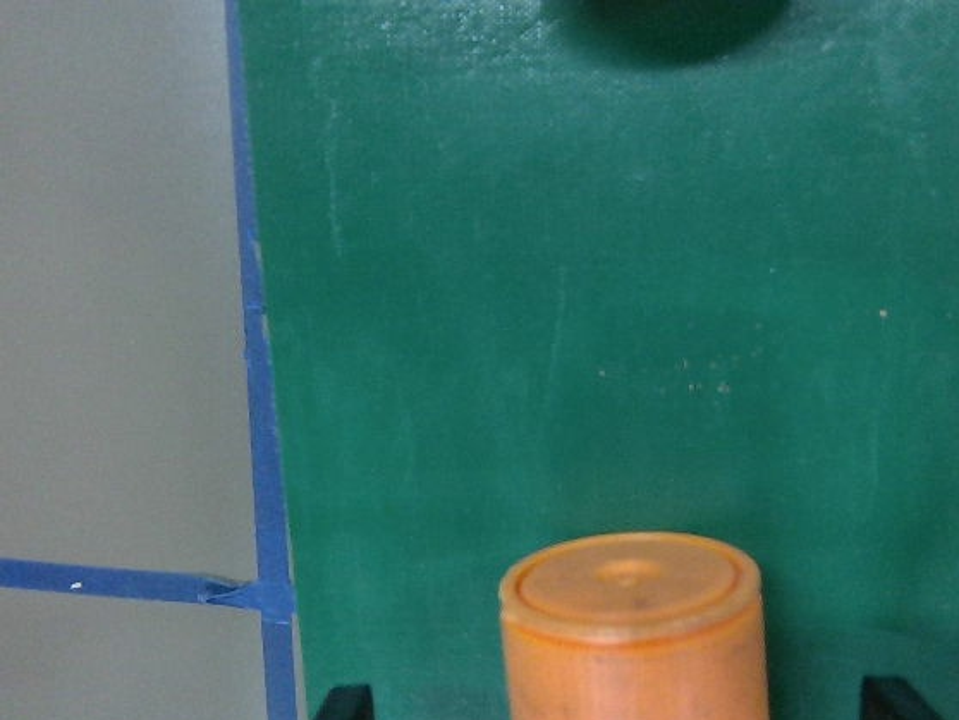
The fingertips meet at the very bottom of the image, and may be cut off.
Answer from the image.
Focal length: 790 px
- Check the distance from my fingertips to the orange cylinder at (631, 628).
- 4.0 cm
